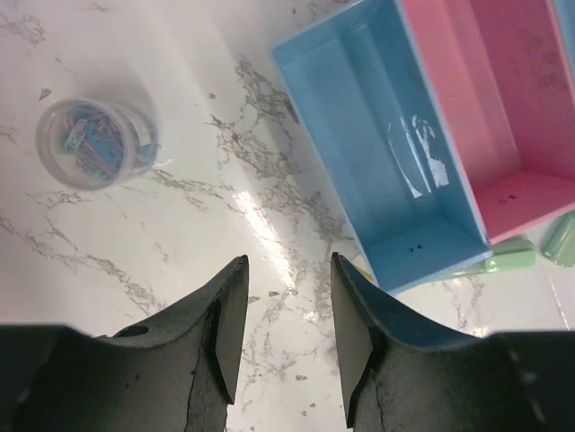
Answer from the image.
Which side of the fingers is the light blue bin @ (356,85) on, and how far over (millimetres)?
49 mm right
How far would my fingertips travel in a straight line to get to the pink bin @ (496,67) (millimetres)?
226 mm
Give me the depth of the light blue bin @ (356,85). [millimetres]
262 mm
